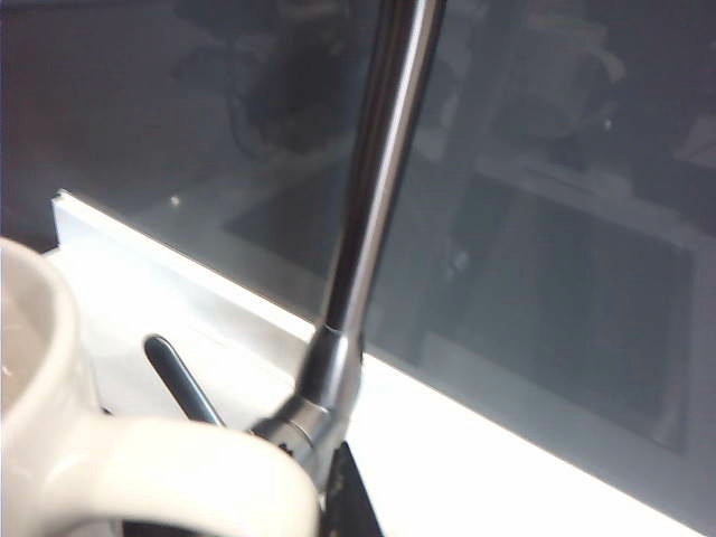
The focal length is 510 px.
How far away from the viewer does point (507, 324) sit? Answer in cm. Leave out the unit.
31.2
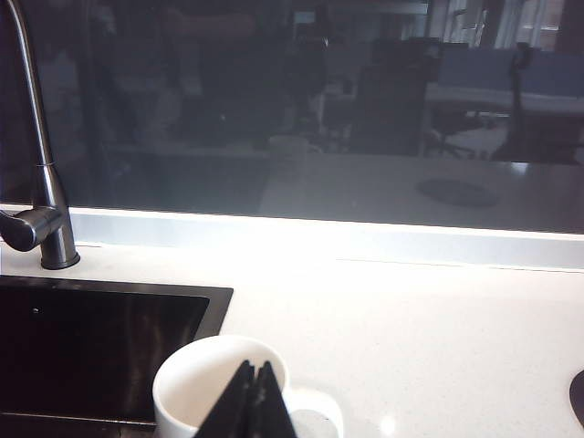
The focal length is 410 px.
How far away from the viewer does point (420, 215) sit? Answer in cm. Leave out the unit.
61.8
